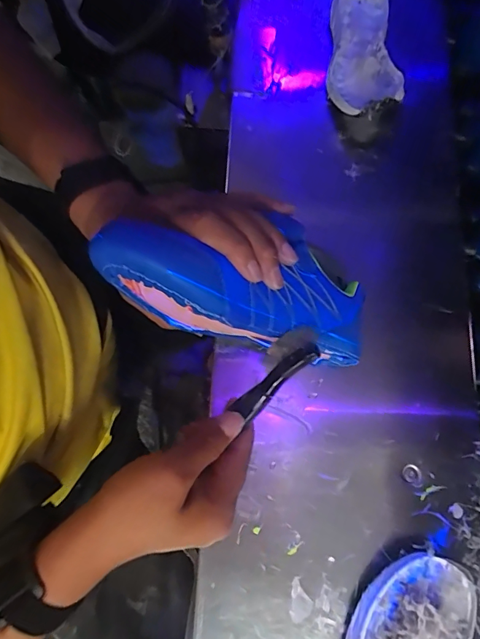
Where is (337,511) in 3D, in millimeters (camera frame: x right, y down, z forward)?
(83, 163, 358)

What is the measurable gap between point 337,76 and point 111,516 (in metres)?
0.467

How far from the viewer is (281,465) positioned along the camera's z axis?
1.208 feet

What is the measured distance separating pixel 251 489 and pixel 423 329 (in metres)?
0.368

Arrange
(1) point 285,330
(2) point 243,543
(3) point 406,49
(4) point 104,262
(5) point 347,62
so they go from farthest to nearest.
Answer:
(3) point 406,49 > (5) point 347,62 > (2) point 243,543 > (1) point 285,330 > (4) point 104,262

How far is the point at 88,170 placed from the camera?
0.339 m

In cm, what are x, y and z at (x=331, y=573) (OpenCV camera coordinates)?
(7.5, 20.8, 34.6)

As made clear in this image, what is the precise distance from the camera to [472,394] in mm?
596

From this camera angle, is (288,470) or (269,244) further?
(288,470)

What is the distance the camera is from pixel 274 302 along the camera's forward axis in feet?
0.947

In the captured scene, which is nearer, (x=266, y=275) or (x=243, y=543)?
(x=266, y=275)

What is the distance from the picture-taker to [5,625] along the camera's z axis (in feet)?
0.835

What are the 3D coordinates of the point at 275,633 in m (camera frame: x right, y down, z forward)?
(0.029, 0.249, 0.336)

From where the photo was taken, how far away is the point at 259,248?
0.273 m

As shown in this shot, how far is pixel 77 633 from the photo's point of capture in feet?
1.425

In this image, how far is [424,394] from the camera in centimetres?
63.8

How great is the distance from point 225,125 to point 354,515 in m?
0.444

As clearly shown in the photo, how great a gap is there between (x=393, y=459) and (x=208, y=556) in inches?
7.01

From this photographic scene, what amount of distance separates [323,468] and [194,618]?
0.158 metres

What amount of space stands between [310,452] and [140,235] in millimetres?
238

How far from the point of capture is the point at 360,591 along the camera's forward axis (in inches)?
13.42

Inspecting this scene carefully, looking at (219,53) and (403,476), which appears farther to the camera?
(219,53)

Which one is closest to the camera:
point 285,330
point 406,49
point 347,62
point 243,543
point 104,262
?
point 104,262
